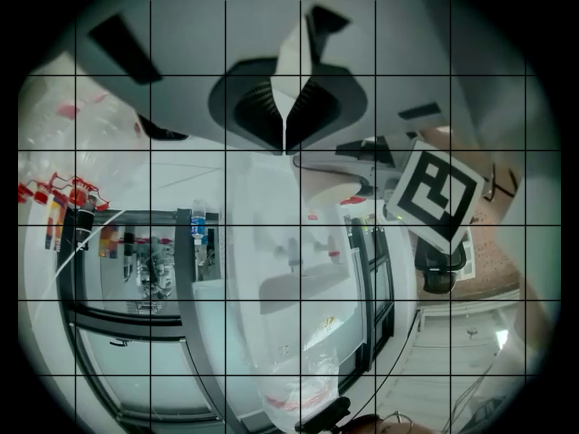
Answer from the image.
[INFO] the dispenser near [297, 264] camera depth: 19.3 cm
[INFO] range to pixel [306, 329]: 18.3 cm
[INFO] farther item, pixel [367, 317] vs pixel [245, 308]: Pixel [367, 317]
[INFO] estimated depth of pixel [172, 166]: 32.1 cm
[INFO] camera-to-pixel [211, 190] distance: 49.9 cm
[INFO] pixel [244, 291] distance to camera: 16.2 cm
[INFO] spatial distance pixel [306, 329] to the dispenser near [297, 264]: 12.5 cm
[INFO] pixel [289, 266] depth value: 23.4 cm
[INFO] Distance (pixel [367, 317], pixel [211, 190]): 193.9 cm
